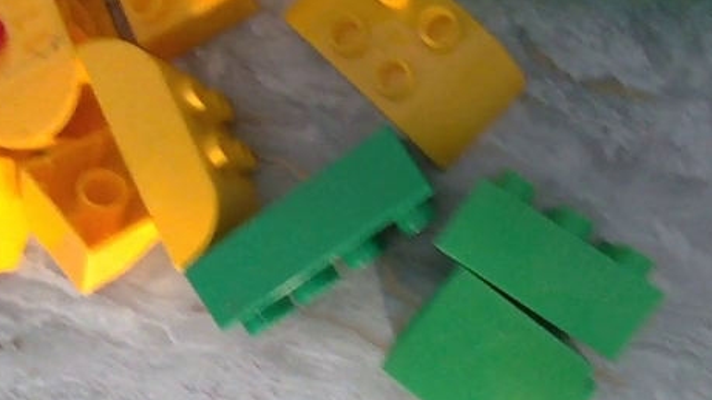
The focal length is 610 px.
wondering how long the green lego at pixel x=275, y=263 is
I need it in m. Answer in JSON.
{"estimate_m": 0.06}
